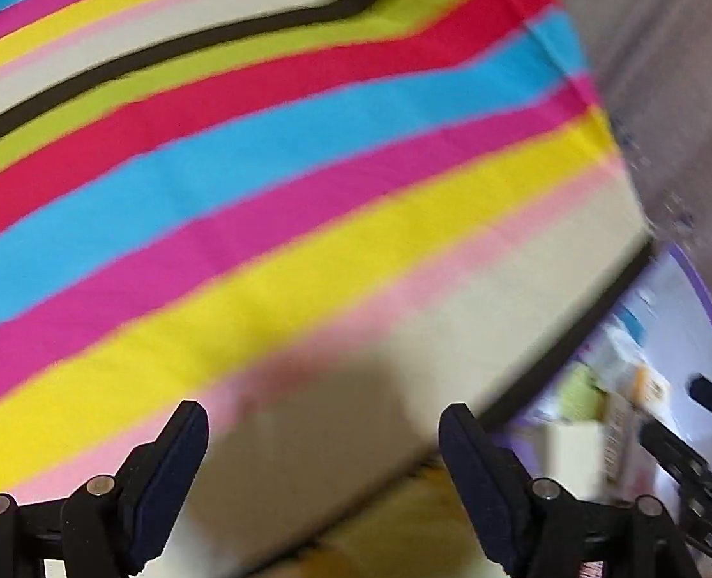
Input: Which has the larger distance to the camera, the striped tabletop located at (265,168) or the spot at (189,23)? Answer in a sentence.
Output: That would be the spot at (189,23).
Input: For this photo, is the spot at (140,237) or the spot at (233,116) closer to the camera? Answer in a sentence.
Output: That's the spot at (140,237).
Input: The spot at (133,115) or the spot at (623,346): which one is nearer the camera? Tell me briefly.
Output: Should be the spot at (133,115).
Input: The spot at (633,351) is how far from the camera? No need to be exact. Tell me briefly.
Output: Approximately 0.29 m.
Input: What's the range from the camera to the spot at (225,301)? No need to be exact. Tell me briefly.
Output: Close to 0.19 m.
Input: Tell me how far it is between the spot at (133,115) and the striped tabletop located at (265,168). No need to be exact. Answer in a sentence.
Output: I get 0.11 m.
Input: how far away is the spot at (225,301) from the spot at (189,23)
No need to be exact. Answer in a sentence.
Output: That's roughly 0.30 m.
